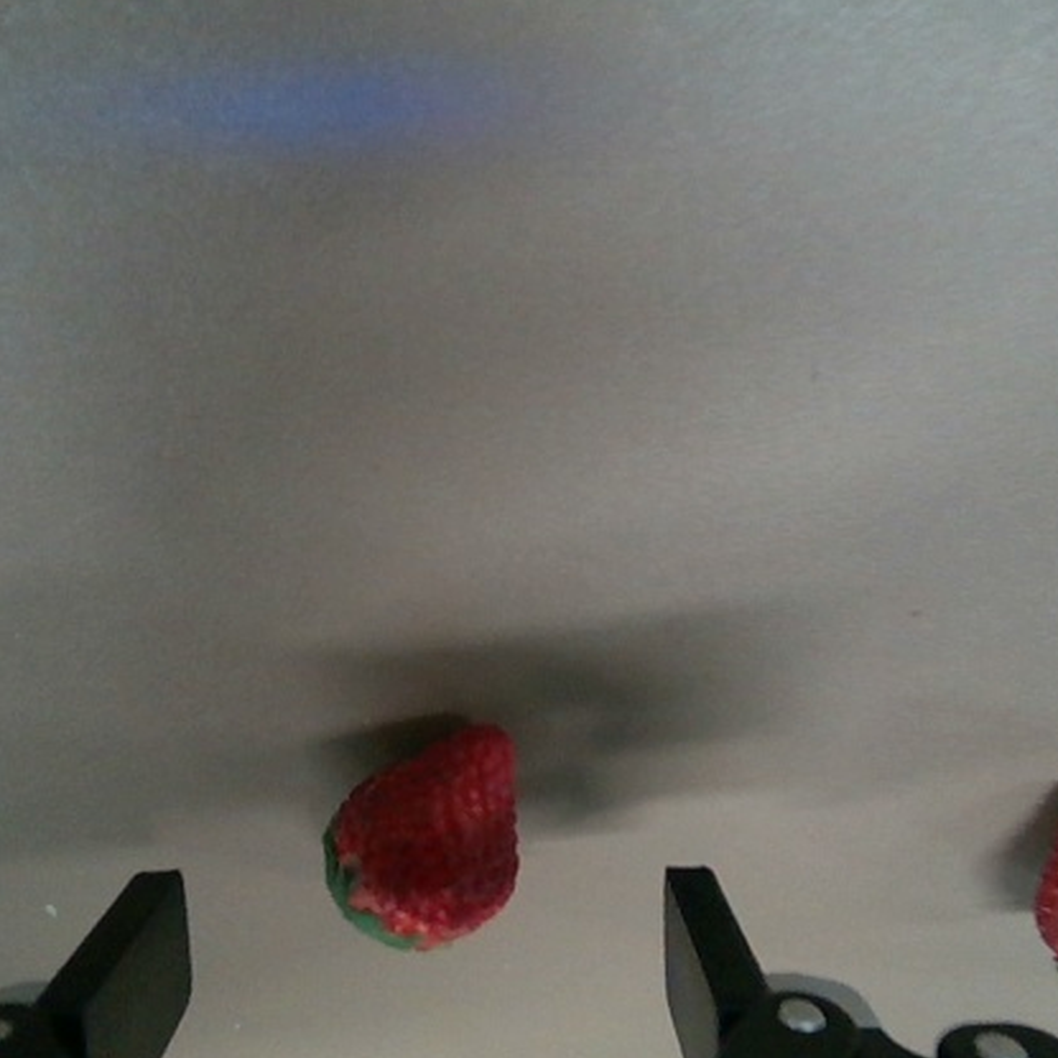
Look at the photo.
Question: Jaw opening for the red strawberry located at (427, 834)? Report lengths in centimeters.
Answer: Approx. 3.3cm.

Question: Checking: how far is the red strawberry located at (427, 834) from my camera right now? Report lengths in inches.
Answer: Approx. 6.1in.

